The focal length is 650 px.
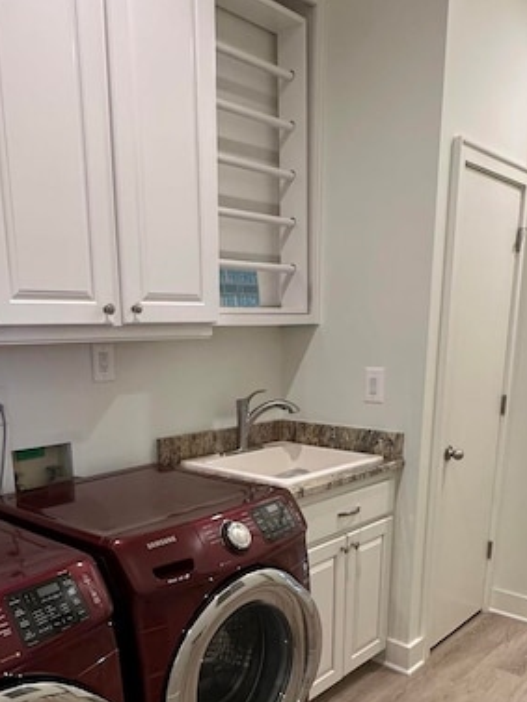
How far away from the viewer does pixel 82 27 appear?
178cm

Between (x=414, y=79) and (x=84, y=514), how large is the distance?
1.87 metres

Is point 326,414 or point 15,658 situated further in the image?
point 326,414

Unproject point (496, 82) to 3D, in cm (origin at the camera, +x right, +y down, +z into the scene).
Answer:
(88, -97, 281)

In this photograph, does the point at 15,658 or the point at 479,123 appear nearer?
the point at 15,658

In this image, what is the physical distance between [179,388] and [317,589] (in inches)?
34.8

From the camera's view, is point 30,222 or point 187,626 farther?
point 30,222

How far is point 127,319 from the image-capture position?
186 centimetres

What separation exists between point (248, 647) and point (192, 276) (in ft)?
3.65

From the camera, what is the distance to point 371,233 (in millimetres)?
2632

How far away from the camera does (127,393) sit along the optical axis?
7.38 ft

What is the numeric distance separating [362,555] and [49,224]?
1.53m

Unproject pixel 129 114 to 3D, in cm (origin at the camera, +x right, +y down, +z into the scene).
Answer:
(-36, -59, 188)

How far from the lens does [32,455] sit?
1959 mm

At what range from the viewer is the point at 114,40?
1849 millimetres

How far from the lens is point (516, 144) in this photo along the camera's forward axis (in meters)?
3.01

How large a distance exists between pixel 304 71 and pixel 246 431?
4.51 feet

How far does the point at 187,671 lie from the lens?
1.39 m

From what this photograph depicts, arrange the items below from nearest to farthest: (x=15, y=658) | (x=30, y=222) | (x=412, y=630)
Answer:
(x=15, y=658), (x=30, y=222), (x=412, y=630)

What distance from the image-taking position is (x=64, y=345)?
6.76ft

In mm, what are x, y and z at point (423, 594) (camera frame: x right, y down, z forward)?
(658, 1015, 2558)

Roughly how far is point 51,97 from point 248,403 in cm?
132

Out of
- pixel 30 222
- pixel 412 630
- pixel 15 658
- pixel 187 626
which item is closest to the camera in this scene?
pixel 15 658
